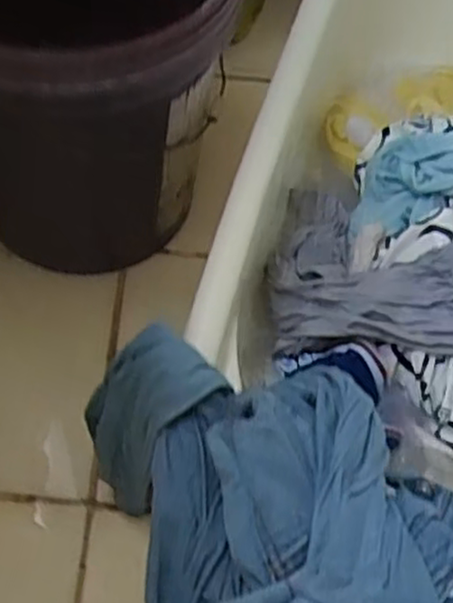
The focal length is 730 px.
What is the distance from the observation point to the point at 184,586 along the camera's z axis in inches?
19.26

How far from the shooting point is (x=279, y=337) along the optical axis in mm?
714

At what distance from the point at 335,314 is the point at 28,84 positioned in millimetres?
341

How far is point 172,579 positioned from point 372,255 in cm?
41.3

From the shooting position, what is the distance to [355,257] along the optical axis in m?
0.757

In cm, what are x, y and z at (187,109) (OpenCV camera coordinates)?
(-3.7, -18.2, 67.7)

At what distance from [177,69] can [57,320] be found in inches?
15.31

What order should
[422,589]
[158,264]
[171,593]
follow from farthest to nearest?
1. [158,264]
2. [171,593]
3. [422,589]

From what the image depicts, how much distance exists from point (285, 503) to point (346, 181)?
53.8 cm

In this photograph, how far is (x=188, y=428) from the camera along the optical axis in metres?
0.526

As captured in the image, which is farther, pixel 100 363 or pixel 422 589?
pixel 100 363

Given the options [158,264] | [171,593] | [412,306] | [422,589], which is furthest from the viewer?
[158,264]

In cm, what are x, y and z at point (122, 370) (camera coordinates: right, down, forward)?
(-8.1, 5.3, 56.3)

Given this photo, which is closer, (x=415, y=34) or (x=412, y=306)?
(x=412, y=306)

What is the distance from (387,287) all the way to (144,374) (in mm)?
268

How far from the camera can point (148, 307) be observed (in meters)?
0.897

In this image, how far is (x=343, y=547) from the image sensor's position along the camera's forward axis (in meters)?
0.423

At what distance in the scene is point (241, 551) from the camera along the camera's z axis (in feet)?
1.483

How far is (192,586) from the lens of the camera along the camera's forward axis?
1.593 feet

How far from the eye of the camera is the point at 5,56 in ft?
1.762

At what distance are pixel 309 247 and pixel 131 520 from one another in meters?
0.326

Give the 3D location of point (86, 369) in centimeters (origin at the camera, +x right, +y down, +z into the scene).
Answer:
(-17.0, 8.2, 88.0)

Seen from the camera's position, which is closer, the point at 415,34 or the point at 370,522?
the point at 370,522
